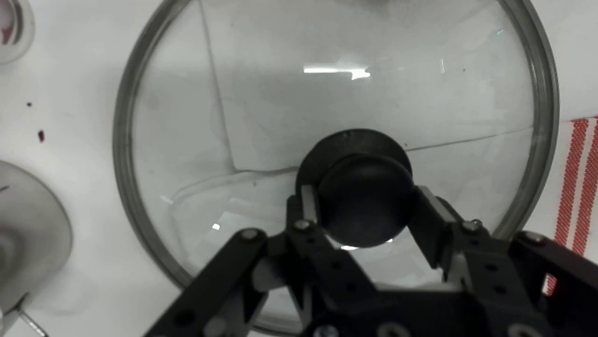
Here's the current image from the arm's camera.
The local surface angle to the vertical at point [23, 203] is 51°.
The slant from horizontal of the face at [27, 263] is 82°.
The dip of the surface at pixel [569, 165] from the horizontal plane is 3°.
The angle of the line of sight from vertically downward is 18°.
